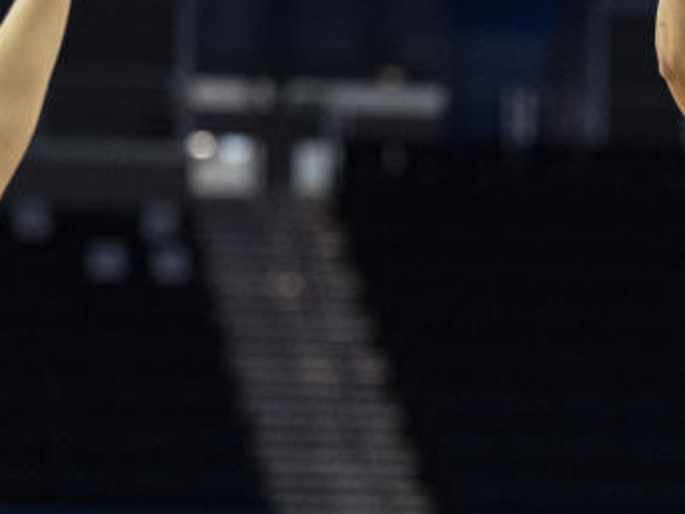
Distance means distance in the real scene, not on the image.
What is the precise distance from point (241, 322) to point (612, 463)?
151 inches

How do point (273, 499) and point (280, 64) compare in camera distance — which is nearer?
point (273, 499)

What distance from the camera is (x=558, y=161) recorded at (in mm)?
34713

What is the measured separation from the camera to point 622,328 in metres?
32.8

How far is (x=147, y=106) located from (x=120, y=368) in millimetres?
1726

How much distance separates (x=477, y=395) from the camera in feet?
105

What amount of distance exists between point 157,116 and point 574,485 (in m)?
3.54

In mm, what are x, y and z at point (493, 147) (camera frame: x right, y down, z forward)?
(1079, -781, 35037)

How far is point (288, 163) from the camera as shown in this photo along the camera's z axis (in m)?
36.4

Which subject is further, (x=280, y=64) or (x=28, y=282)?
(x=280, y=64)

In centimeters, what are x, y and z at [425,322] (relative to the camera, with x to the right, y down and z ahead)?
(56, 44, 3299)

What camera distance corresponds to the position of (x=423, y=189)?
1359 inches

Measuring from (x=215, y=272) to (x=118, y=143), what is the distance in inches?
156

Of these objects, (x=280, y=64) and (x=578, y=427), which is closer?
(x=578, y=427)

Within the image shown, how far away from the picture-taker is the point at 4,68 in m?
7.90

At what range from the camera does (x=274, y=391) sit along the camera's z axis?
3329 centimetres

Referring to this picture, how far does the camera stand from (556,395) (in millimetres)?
31912

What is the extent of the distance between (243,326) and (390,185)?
1.52 metres

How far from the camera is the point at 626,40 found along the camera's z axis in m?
32.8

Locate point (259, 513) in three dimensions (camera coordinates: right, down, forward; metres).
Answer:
(-0.52, 1.59, 30.58)

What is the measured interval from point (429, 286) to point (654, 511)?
325 centimetres
